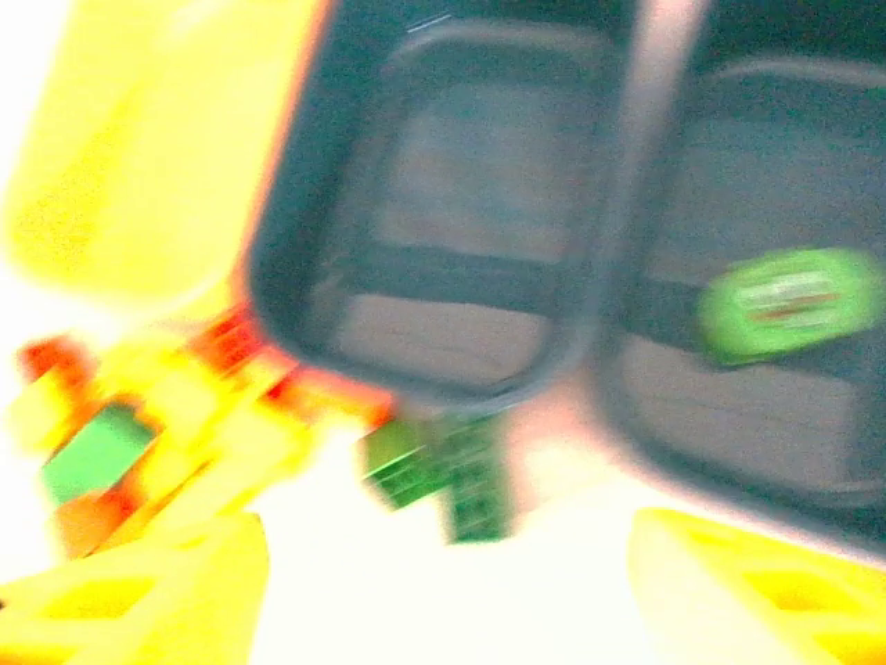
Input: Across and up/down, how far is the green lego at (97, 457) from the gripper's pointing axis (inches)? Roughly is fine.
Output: Left 7 inches and down 5 inches.
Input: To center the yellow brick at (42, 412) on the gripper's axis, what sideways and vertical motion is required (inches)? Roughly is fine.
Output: Left 9 inches and down 4 inches.
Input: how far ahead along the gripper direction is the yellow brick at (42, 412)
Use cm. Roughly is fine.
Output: 19 centimetres.
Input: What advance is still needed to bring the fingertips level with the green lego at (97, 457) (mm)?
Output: 162 millimetres.
